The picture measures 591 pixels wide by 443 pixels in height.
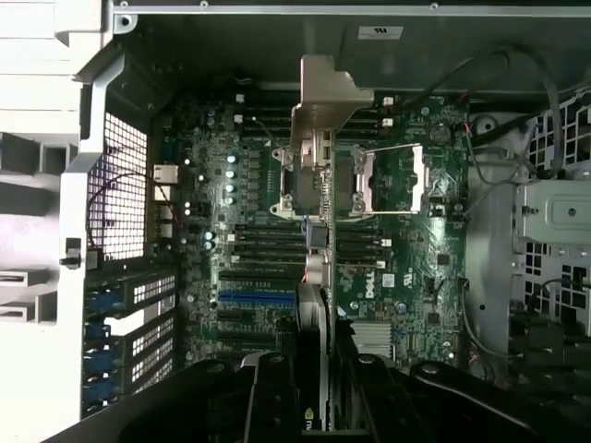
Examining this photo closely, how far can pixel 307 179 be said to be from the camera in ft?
1.19

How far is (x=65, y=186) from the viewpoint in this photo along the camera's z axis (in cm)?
22.1

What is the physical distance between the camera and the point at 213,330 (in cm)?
36.7

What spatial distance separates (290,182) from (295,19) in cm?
16.0

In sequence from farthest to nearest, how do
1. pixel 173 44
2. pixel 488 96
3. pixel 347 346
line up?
pixel 488 96, pixel 173 44, pixel 347 346

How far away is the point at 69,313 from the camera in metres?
0.22

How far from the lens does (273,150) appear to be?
14.39 inches

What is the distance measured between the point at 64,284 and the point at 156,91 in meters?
0.17

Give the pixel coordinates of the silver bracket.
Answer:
[323, 98]

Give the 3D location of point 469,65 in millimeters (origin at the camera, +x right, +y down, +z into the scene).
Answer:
(144, -132, 296)

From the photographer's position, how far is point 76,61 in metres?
0.23

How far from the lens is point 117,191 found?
0.930ft

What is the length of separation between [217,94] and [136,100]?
0.10 metres

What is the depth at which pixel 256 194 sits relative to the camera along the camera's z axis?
0.36 metres

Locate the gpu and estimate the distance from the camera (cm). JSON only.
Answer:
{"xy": [316, 269], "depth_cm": 15.4}

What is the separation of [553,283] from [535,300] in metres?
0.03

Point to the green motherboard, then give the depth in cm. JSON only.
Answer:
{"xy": [407, 240], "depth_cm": 35.8}

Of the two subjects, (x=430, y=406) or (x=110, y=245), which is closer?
(x=430, y=406)

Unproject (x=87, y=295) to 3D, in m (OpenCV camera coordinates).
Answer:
(-0.141, 0.048, 0.245)

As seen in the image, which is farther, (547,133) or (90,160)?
(547,133)
